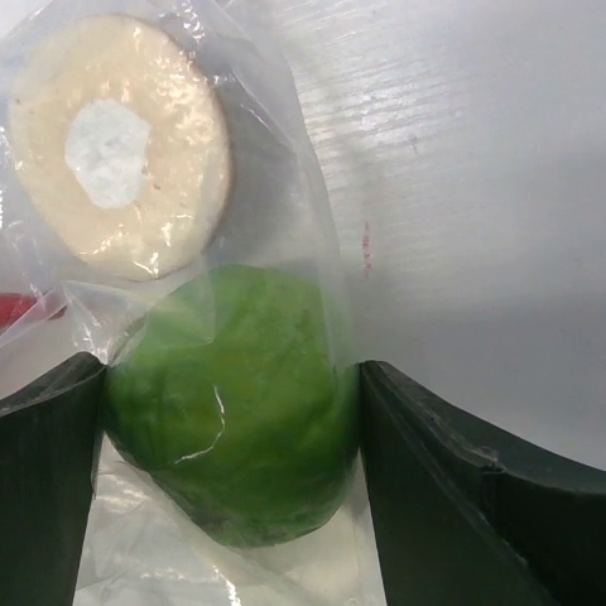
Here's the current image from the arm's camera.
**On a slide of this picture viewed from its reverse side, which way from the white mushroom is the green bumpy ball, right or left?**
left

**If the green bumpy ball and the white mushroom swapped places, on which side of the green bumpy ball would the white mushroom then be in the image, left or right?**
right

**Advising a photographer using on-camera flash on two matching objects: which risks being underexposed, the white mushroom or the green bumpy ball?**
the white mushroom

**A rangefinder aimed at the green bumpy ball accidentally measured the white mushroom instead. Is the resulting reading for the green bumpy ball too high or too low?**
too high

